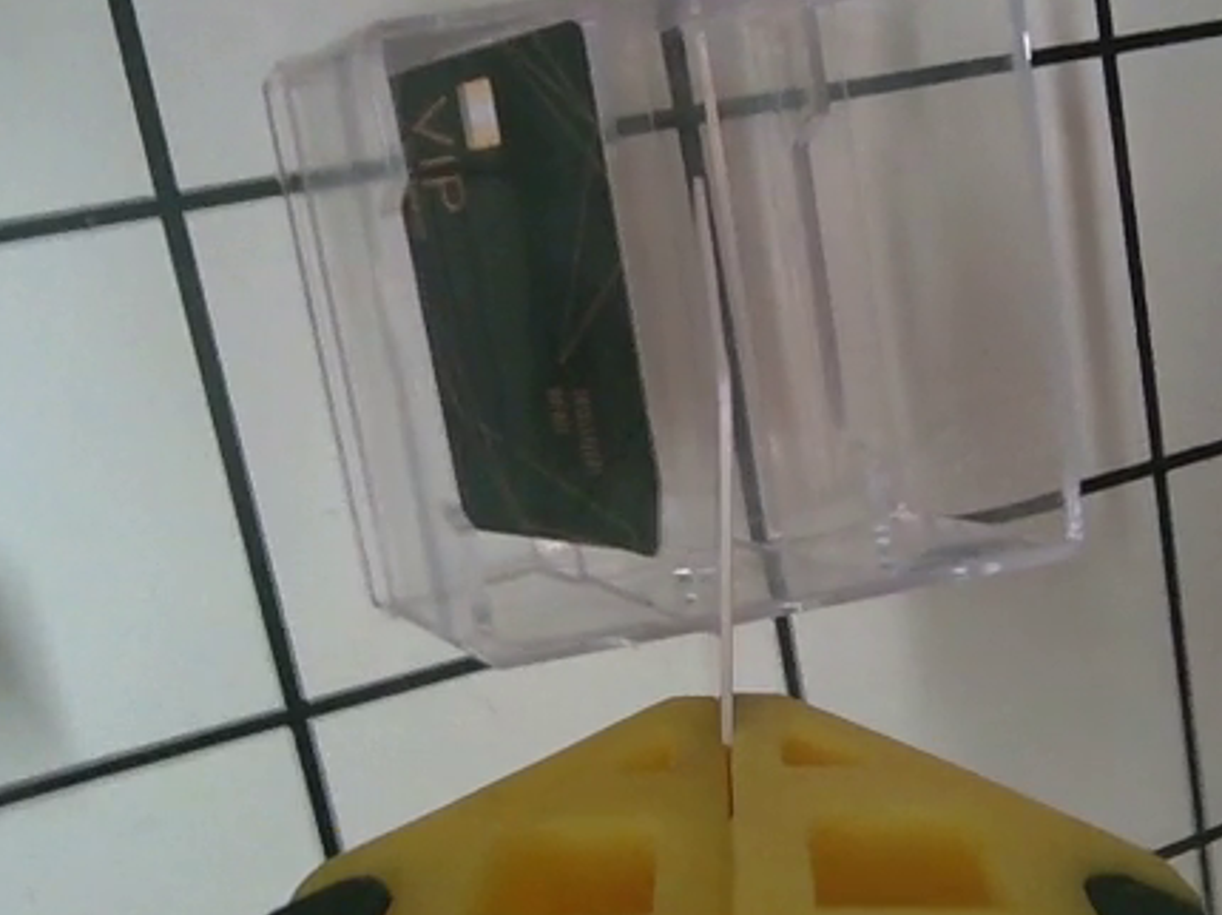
Q: Before I go further, how long is the dark card at pixel x=530, y=291 (millimetres)? Tell me briefly.
A: Somewhere around 84 millimeters.
Q: depth of the dark card at pixel x=530, y=291
(Unit: millimetres) Tell me briefly.
A: The camera is 186 millimeters from the dark card at pixel x=530, y=291.
